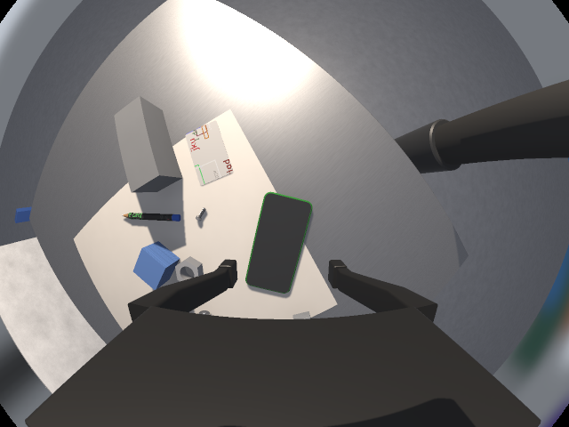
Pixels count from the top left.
Which is closer to the end-of-arm tool, the bolt or the pencil?
A. the pencil B. the bolt
=> B. the bolt
Camera view: the block near (x=156, y=264) left or right of the gripper?
A. left B. right
=> A. left
How far in the gripper's pointing direction does the block near (x=146, y=147) lie beyond the fingertips?
A. 137 mm B. 89 mm
=> B. 89 mm
How far would the fingers have to move in a straight line to touch the phone?
A. 325 mm B. 699 mm C. 1505 mm D. 151 mm
=> D. 151 mm
Should you shift left or right to be lined up with the card?
A. left B. right
=> A. left
Please estimate the fingertips' distance from the nut.
A. 200 mm B. 92 mm
=> A. 200 mm
Relative to the TCP, is the spot at pixel (x=379, y=252) off to the right?
A. Yes B. No
=> A. Yes
Does the block near (x=146, y=147) appear on the left or right relative to the tool tip?
A. left B. right
=> A. left
